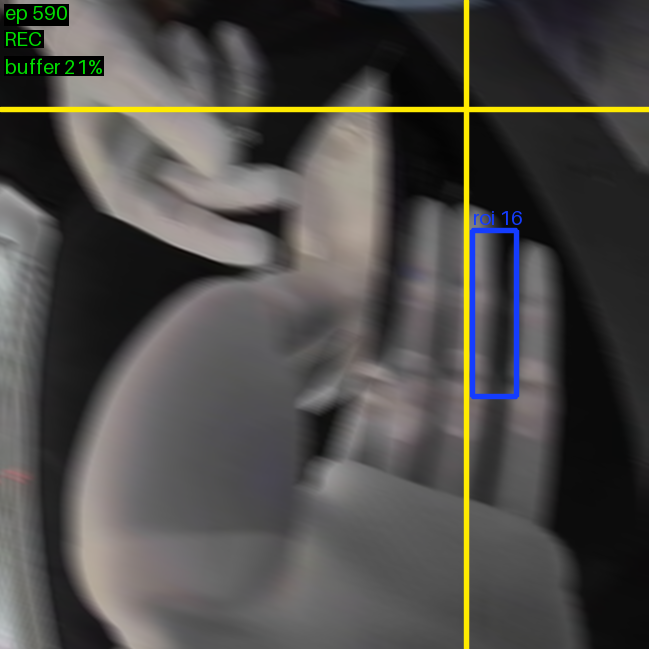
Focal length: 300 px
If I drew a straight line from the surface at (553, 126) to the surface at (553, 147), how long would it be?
~1.4 centimetres

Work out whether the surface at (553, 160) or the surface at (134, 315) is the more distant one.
the surface at (134, 315)

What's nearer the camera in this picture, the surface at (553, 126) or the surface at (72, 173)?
the surface at (553, 126)

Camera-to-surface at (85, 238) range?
~91.6 centimetres

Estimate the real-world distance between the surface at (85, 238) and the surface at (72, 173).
~33.9 centimetres

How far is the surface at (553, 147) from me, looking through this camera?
~17.8 centimetres

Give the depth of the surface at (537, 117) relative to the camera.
~18.1 centimetres

